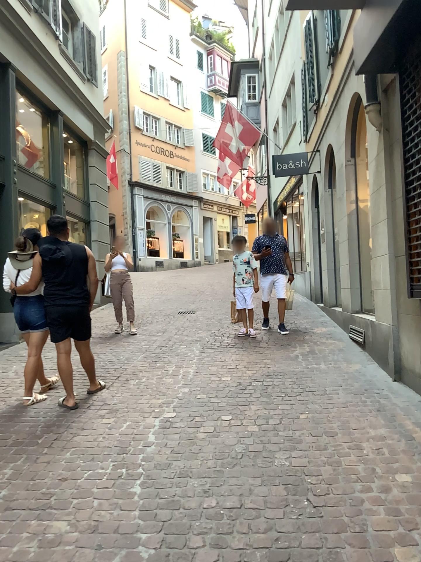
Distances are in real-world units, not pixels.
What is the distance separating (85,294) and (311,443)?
2.24 meters

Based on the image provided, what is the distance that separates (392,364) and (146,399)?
7.37 feet

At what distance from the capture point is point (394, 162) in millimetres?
4133

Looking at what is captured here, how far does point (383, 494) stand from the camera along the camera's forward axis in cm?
236

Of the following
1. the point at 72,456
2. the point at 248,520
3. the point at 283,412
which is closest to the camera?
the point at 248,520

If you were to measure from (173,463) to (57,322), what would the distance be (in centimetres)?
179

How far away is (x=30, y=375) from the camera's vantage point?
4227mm

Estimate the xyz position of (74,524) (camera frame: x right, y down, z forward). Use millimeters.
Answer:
(-647, 1195, 2238)

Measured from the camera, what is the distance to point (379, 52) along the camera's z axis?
3734mm

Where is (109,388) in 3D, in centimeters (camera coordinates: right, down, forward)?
(-94, 107, 438)

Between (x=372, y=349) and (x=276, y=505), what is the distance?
9.21 ft

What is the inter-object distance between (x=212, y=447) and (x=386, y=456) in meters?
1.05

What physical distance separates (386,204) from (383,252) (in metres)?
0.44

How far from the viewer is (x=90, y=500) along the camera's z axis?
8.00 feet

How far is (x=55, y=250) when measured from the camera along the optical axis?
3.98 meters

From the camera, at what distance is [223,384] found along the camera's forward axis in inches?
172

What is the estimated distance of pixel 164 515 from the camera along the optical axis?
7.45 ft

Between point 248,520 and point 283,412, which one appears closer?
point 248,520

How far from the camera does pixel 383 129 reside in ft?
13.8

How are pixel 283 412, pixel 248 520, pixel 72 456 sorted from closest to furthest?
pixel 248 520, pixel 72 456, pixel 283 412

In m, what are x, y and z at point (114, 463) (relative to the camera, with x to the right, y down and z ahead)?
(-0.58, 1.15, 2.85)

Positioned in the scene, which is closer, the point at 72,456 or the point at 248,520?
the point at 248,520
